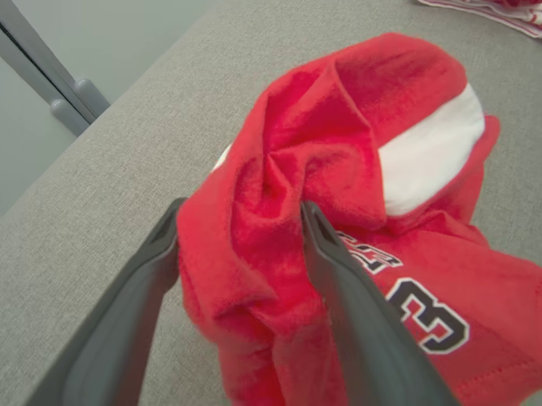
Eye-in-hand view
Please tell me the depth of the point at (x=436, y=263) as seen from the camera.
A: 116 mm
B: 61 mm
A
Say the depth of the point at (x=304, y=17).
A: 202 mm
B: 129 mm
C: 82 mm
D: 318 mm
D
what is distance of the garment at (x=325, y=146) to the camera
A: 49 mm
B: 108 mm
B
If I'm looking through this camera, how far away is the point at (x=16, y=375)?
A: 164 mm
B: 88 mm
A
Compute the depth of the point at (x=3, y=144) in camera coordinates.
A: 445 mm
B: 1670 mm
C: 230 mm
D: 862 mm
A
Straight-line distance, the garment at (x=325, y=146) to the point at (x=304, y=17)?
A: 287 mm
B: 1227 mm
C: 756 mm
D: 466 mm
A
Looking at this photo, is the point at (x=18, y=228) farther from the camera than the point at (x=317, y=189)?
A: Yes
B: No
A
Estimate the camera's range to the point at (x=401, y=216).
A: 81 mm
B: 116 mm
B
